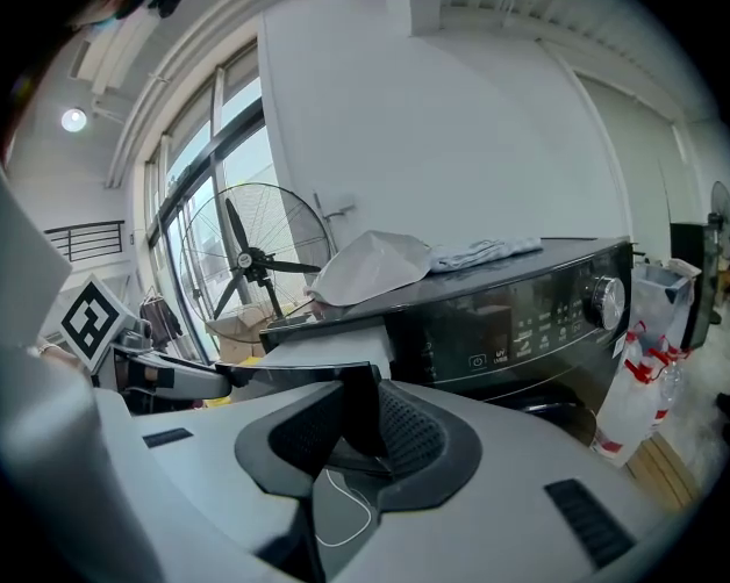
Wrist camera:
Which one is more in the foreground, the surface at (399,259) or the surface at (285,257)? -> the surface at (399,259)
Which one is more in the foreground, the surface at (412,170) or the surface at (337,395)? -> the surface at (337,395)
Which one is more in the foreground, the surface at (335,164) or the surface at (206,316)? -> the surface at (335,164)
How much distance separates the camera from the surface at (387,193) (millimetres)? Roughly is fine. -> 815mm
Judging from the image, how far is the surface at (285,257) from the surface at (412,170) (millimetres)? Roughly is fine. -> 776mm
